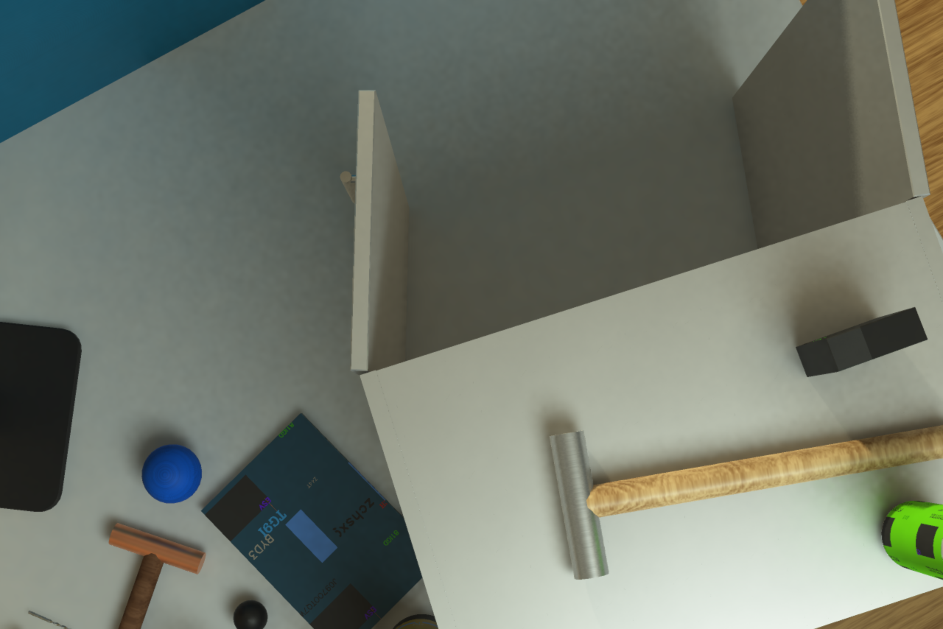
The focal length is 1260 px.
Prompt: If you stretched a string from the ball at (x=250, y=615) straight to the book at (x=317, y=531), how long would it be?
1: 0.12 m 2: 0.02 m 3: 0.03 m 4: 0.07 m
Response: 1

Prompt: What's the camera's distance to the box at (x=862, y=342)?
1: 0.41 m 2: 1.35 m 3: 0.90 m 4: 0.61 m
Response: 3

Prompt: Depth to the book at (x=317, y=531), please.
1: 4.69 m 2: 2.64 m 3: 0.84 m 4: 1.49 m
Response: 4

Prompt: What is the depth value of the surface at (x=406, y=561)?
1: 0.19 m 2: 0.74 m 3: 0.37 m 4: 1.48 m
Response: 4

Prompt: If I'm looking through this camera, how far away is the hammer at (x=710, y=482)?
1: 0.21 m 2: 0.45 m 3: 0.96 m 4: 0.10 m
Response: 3

